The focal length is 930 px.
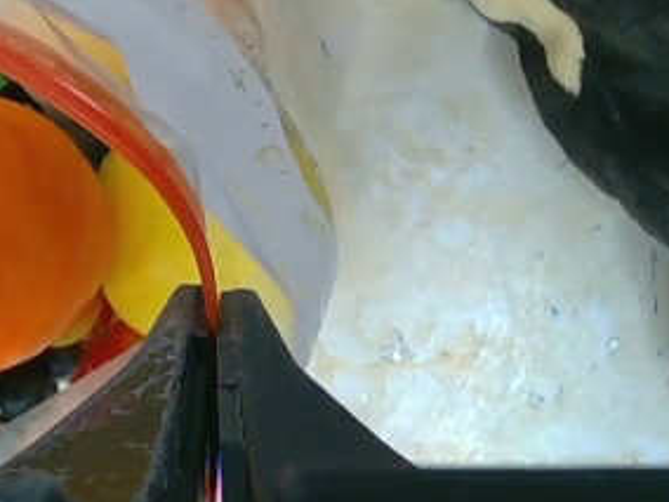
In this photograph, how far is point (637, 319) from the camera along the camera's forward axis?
36.8 cm

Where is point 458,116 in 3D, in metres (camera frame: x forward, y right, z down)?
(0.355, 0.047, -0.052)

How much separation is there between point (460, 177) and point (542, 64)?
59 millimetres

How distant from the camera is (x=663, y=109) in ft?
0.925

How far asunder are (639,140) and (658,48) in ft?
0.130

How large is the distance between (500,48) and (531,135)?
35mm

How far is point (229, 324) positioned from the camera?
0.405 ft

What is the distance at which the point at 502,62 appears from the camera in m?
0.353

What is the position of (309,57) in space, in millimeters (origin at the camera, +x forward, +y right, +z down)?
(349, -10, -74)

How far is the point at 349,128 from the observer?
0.354 metres

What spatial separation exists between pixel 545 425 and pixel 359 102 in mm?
144

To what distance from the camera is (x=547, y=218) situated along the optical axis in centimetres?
36.1

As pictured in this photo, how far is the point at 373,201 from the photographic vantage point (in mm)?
358

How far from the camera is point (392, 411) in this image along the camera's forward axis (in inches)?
14.55

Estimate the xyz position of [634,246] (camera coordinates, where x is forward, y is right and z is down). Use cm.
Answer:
(36.4, 11.3, -0.3)

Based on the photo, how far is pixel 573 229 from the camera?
362 millimetres
